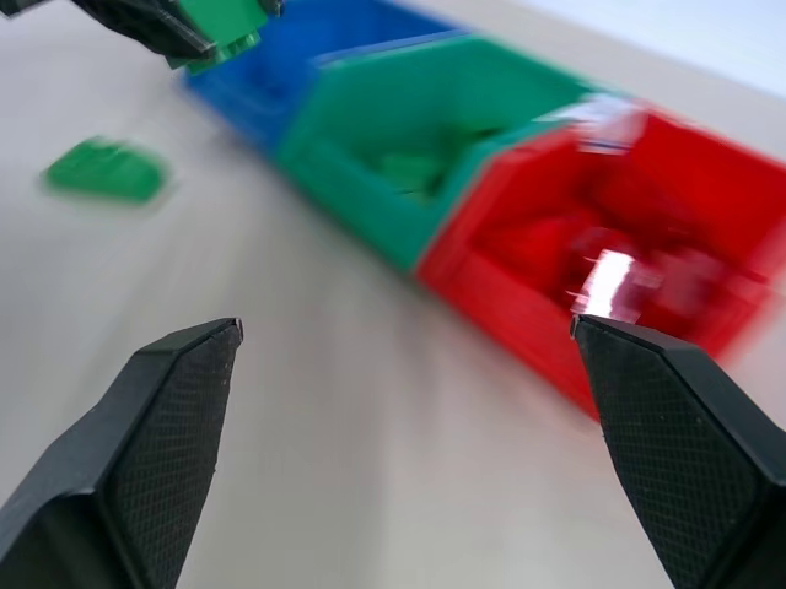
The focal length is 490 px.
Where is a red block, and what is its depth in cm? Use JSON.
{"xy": [689, 203], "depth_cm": 27.1}
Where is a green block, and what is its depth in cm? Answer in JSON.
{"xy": [113, 171], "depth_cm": 27.7}
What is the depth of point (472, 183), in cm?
21.9
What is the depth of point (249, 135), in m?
0.29
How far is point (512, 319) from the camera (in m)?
0.21
